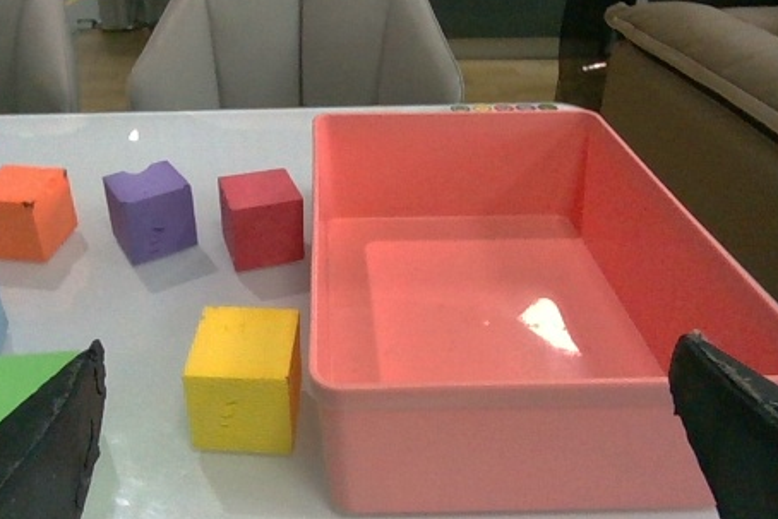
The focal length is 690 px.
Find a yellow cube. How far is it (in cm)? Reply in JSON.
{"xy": [245, 381], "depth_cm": 37.4}
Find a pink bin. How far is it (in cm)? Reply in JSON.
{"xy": [509, 427], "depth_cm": 32.6}
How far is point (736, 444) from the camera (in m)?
0.085
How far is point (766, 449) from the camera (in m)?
0.080
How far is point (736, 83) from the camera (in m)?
1.244
